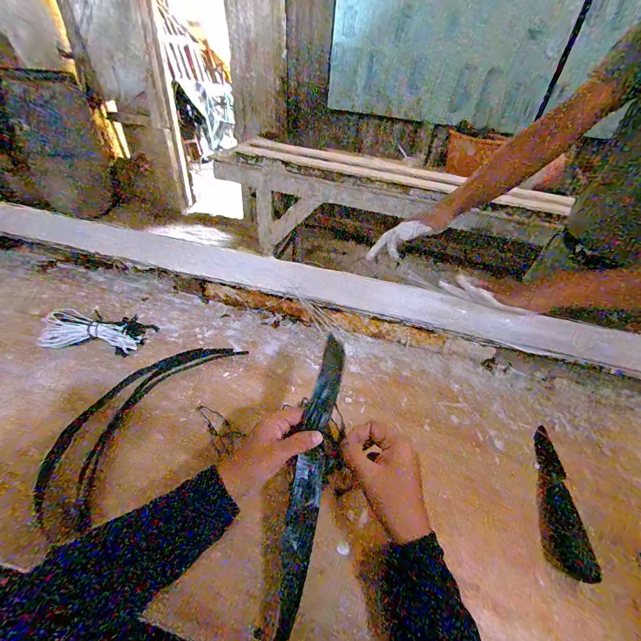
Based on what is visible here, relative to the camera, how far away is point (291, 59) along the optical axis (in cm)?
194.9

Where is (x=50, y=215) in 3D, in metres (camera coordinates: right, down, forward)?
(-0.688, -0.267, 0.819)

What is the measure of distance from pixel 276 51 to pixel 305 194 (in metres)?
1.093

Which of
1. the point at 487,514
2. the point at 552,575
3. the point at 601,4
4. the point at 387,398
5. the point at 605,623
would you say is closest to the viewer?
the point at 605,623

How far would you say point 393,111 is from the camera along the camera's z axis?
2.065 m

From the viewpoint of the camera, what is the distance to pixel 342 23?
1843 millimetres

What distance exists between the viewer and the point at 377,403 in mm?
506

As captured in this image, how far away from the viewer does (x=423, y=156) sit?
6.833ft

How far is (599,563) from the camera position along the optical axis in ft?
1.133

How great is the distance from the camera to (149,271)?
25.17 inches

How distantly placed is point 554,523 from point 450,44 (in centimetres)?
230.0

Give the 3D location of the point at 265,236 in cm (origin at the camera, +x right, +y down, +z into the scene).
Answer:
(-27.2, -41.5, 158.4)

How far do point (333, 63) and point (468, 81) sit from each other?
80.8cm

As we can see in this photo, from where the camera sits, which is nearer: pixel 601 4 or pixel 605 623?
pixel 605 623

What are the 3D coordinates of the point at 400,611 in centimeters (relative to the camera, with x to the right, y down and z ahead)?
(7.8, 28.3, 31.3)

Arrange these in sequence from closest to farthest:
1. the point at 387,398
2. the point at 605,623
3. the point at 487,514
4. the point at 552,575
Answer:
the point at 605,623, the point at 552,575, the point at 487,514, the point at 387,398

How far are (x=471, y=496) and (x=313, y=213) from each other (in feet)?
4.274

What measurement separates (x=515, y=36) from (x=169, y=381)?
7.784ft

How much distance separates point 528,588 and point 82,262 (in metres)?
0.959

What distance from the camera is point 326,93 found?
2.086 m

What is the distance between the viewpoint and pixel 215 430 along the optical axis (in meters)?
0.436

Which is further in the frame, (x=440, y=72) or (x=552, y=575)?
(x=440, y=72)

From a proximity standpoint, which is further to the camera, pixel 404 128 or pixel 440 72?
pixel 404 128
